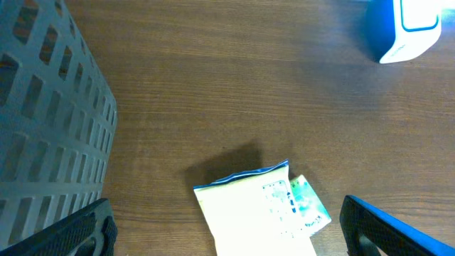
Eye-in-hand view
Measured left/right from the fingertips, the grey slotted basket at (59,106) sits 13.8 centimetres left.
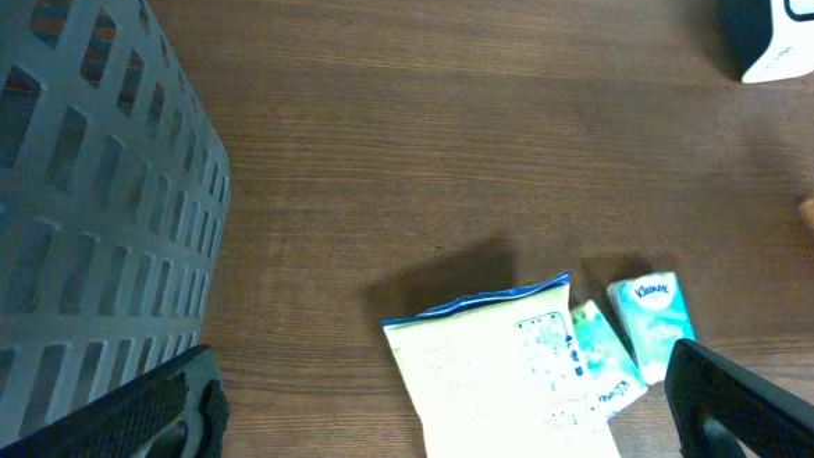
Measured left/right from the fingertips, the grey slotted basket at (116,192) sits 13.9 centimetres left.
